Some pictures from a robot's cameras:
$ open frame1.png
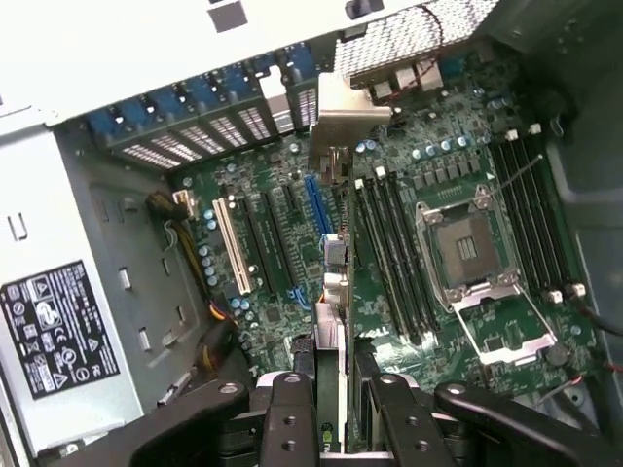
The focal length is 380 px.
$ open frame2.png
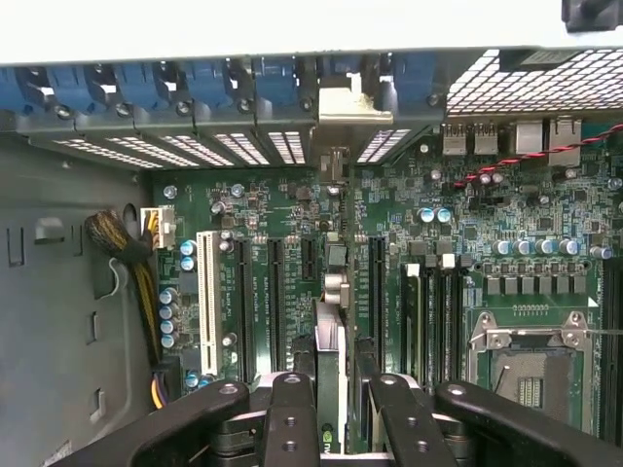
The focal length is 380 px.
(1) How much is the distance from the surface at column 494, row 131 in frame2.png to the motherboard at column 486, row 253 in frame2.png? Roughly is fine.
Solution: 7 centimetres
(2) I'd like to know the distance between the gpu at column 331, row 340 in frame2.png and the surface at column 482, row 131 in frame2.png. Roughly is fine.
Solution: 15 centimetres
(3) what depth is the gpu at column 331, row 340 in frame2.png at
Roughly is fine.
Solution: 14 centimetres
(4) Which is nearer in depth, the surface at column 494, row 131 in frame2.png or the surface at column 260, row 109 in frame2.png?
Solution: the surface at column 260, row 109 in frame2.png
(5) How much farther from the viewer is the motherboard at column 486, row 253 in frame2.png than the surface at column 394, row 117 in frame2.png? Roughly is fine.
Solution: 11 centimetres
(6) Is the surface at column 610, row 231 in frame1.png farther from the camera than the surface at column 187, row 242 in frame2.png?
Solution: yes
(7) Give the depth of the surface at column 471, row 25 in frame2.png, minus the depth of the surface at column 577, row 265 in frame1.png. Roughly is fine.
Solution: -25 centimetres
